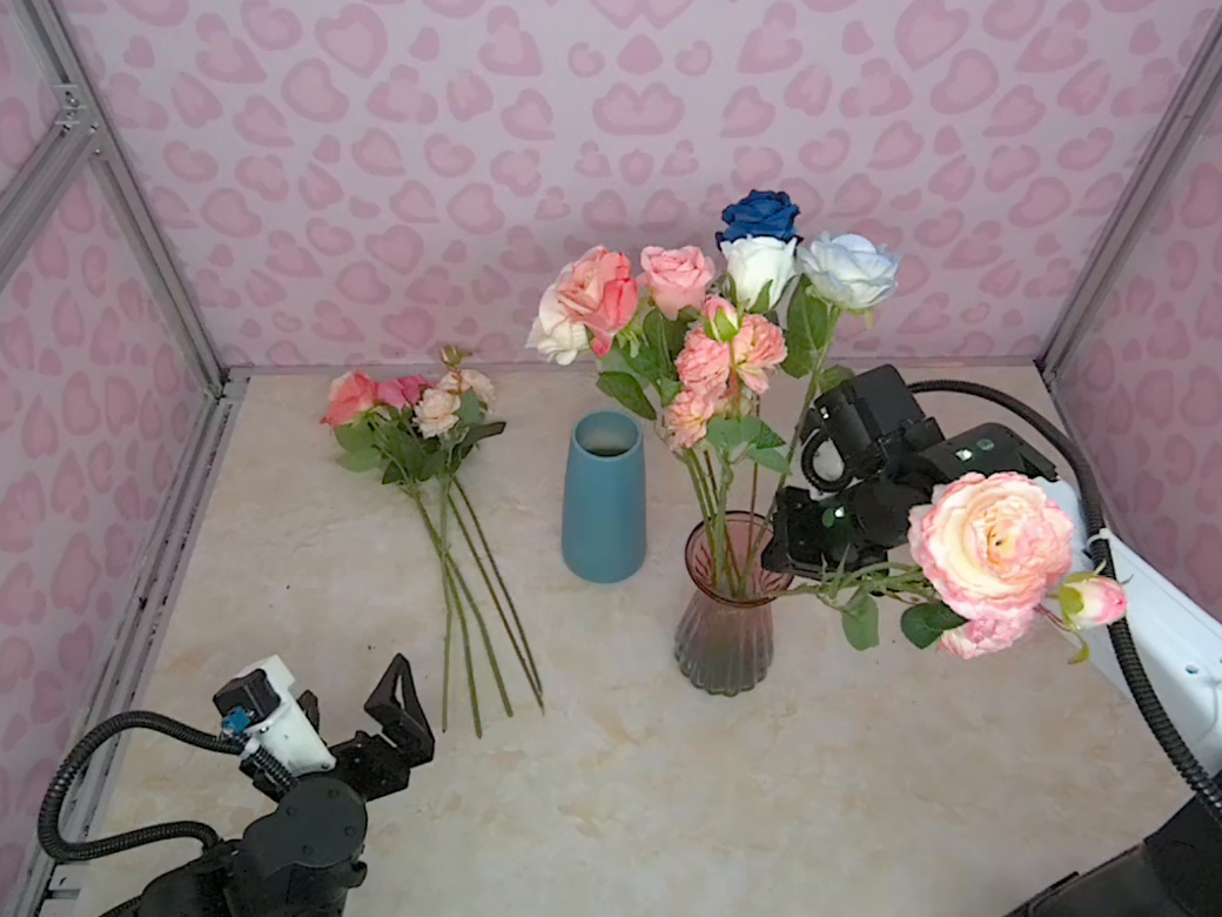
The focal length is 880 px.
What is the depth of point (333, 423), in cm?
108.9
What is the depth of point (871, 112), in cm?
98.7
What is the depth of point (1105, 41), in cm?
92.1
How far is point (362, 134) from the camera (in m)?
1.002
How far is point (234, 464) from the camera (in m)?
1.149
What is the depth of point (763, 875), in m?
0.819
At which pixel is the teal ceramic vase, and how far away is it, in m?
(604, 506), 0.933 m
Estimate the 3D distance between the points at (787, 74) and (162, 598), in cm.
92.6
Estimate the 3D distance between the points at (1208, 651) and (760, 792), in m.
0.493
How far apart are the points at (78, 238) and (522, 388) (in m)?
0.552
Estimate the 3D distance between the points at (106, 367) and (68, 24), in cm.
36.7
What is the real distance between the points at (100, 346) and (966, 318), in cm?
110.6
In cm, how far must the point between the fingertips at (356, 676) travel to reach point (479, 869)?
23.9
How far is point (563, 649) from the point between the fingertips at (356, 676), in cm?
28.5
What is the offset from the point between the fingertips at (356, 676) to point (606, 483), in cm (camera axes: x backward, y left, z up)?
-16.4, -21.4, 15.4
